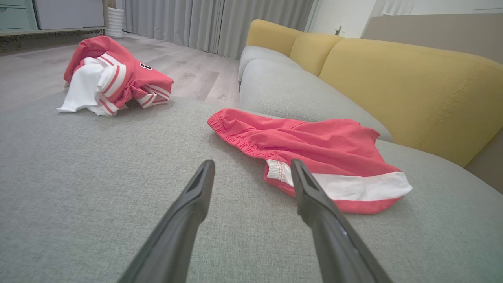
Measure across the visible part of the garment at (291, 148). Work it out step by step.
Actual span ≈ 29.2 cm
Edge pixels: (208, 123), (410, 185)
Apparent span = √((410 − 208)² + (185 − 123)²) = 211 px
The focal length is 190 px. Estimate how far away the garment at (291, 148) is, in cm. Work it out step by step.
Depth = focal length × actual span ÷ apparent span = 190 × 29.2 ÷ 211 = 26.3 cm
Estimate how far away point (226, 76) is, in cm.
221.7
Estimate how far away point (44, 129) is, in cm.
23.6
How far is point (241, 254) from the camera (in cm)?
16.6
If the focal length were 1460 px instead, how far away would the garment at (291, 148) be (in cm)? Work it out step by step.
Depth = focal length × actual span ÷ apparent span = 1460 × 29.2 ÷ 211 = 202.0 cm
